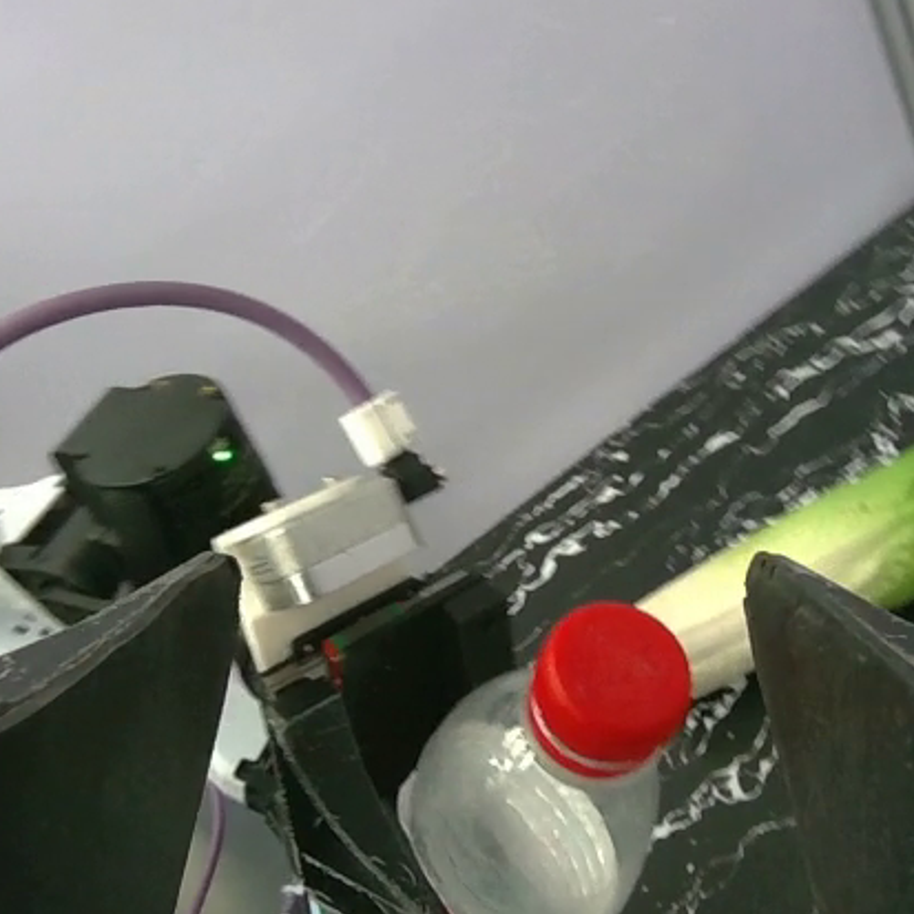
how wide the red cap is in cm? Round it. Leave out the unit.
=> 3
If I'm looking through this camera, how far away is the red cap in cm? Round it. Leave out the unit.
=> 18
